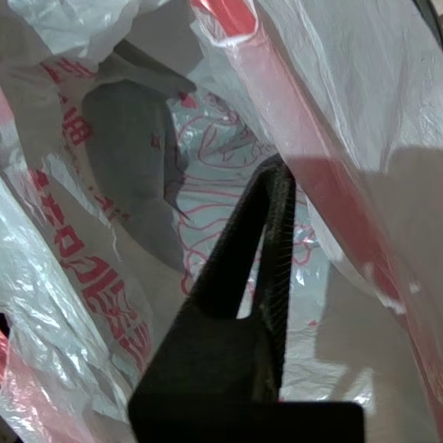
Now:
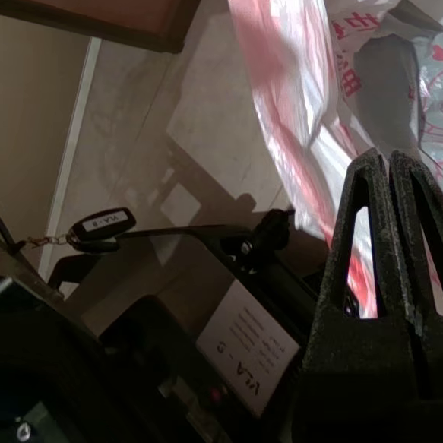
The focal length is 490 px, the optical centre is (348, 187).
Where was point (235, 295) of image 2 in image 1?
out of view
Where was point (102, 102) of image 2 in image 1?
out of view
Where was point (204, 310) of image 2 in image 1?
out of view
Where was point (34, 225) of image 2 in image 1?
out of view
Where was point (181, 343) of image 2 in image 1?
out of view
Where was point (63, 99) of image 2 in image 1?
out of view
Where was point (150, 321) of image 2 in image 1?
out of view
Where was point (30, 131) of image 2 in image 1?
out of view
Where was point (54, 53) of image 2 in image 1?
out of view
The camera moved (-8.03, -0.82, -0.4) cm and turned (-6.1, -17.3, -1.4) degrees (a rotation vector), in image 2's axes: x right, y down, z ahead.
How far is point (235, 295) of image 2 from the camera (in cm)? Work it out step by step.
Match in image 1: out of view, so can't triangulate
Depth by eye: about 47.2 cm
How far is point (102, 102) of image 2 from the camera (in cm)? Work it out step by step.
Match in image 1: out of view, so can't triangulate
Depth by eye: about 94.3 cm
